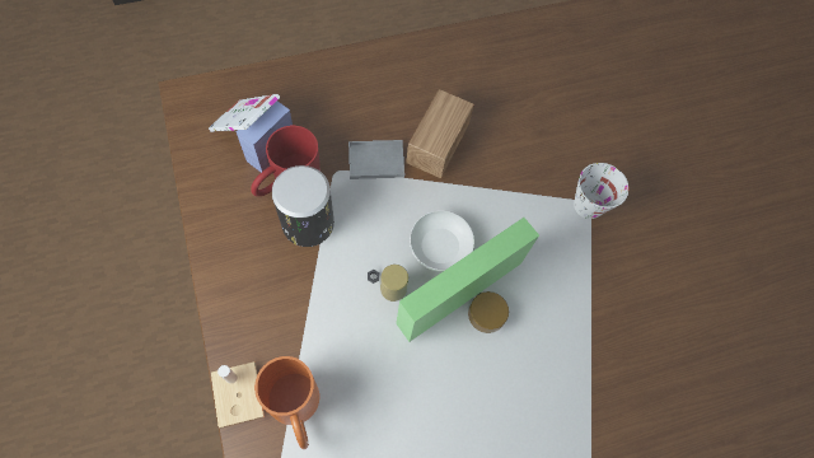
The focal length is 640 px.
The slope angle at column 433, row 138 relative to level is 0 deg.
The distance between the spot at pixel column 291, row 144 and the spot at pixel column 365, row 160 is 111 mm.
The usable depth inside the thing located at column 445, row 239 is 21 mm.
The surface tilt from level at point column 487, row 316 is 0 deg.
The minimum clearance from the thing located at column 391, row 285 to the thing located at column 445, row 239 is 30 mm.
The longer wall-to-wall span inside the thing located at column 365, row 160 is 77 mm.
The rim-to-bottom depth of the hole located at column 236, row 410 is 5 mm.
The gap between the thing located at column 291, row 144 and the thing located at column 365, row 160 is 43 mm.
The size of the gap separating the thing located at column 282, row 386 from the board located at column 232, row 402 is 6 mm.
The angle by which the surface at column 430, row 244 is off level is 0 deg.
